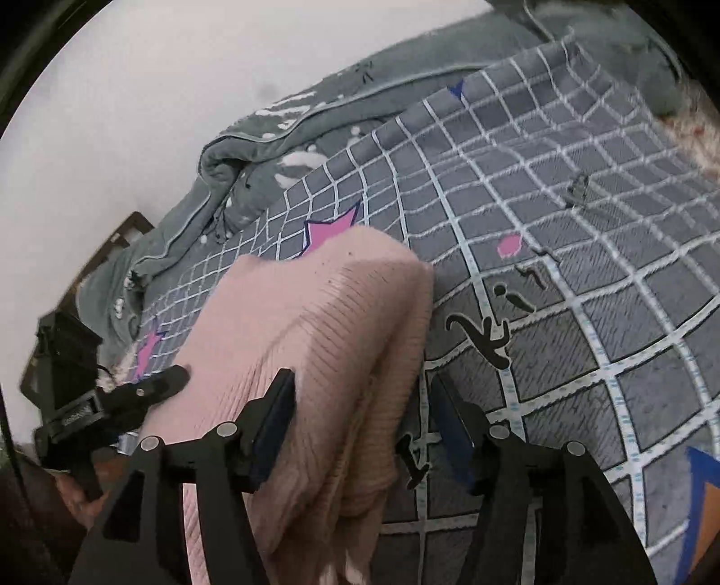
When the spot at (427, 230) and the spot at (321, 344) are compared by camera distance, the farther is the spot at (427, 230).
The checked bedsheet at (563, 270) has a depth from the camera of 119mm.
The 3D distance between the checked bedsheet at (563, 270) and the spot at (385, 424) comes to 118mm.
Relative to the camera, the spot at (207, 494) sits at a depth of 47mm.
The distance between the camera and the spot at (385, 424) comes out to 108mm.
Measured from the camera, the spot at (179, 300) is 462mm away.
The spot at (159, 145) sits 710mm from the camera.
